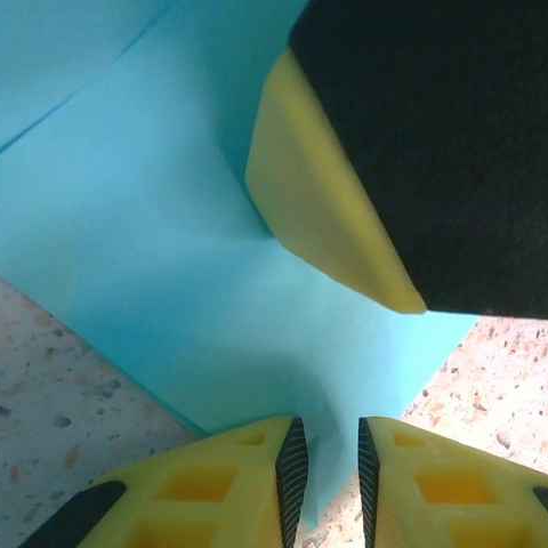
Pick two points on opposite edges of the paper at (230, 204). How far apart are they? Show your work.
Real span ≈ 9.3 cm
Opposite edges: (86, 89), (436, 369)
Apparent span = sqrt((436 - 86)^2 + (369 - 89)^2) = 448 px
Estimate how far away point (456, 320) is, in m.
0.109
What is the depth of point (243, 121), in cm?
8.5
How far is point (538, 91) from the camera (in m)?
0.039
